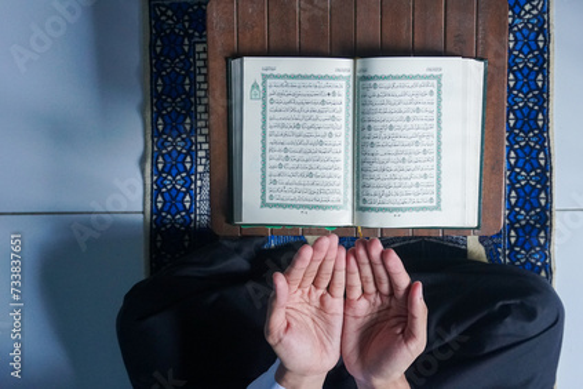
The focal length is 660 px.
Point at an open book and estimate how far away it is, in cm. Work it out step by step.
Pixel: (357, 142)
Endpoints: (230, 140), (481, 142)
Size in pixels = √((481 - 230)² + (142 - 140)²) = 251 px
Physical size ≈ 32.1 cm
Distance = focal length · physical size / size in pixels = 660 · 32.1 / 251 = 84.4 cm
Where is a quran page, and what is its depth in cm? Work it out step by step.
Pixel: (418, 142)
Endpoints: (414, 226), (422, 58)
Size in pixels = √((422 - 414)² + (226 - 58)²) = 168 px
Physical size ≈ 21.4 cm
Distance = focal length · physical size / size in pixels = 660 · 21.4 / 168 = 84.1 cm
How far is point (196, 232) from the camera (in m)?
1.099
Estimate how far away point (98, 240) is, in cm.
112.2
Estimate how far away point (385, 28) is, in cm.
85.9
